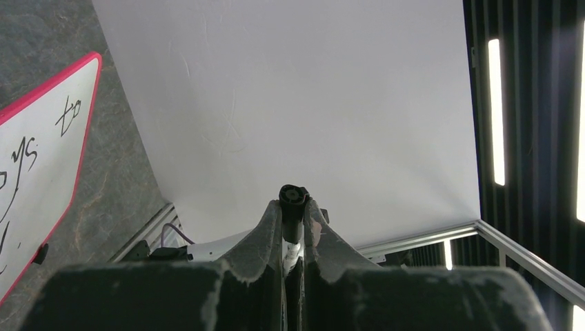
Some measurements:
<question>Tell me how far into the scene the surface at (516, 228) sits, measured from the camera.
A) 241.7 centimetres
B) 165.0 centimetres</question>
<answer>A)</answer>
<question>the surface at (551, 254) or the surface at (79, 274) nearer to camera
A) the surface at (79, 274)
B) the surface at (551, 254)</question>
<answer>A)</answer>
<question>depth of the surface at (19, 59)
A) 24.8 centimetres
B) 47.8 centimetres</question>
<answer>B)</answer>
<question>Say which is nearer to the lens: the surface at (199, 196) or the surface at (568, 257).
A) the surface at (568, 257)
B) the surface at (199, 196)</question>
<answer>B)</answer>
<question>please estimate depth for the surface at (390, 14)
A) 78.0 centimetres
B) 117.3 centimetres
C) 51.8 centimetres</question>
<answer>A)</answer>
